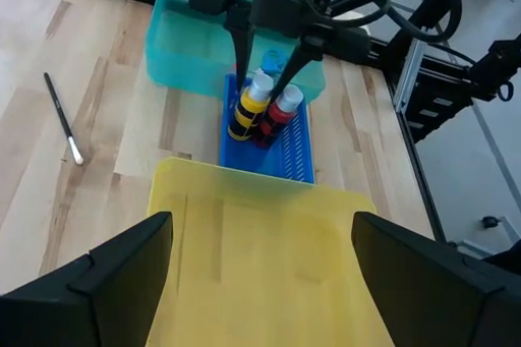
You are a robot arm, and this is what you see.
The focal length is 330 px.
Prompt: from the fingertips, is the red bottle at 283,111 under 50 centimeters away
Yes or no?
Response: yes

